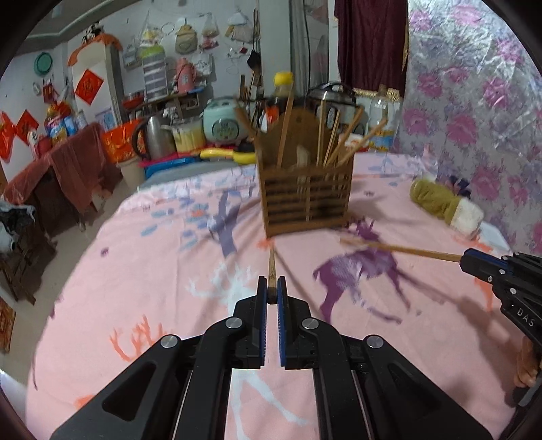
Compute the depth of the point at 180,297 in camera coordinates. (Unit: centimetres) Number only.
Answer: 24.8
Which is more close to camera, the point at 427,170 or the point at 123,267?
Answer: point at 123,267
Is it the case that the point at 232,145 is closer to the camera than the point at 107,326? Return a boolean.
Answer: False
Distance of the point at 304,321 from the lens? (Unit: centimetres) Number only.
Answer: 8.1
